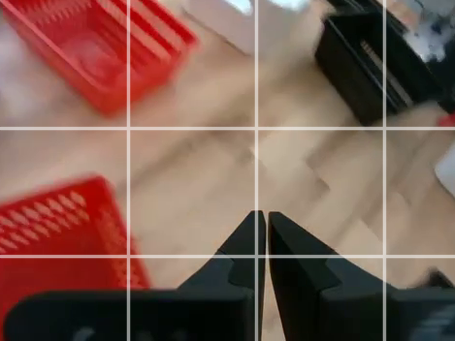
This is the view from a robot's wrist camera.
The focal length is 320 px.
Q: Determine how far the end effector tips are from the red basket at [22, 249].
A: 0.200 m
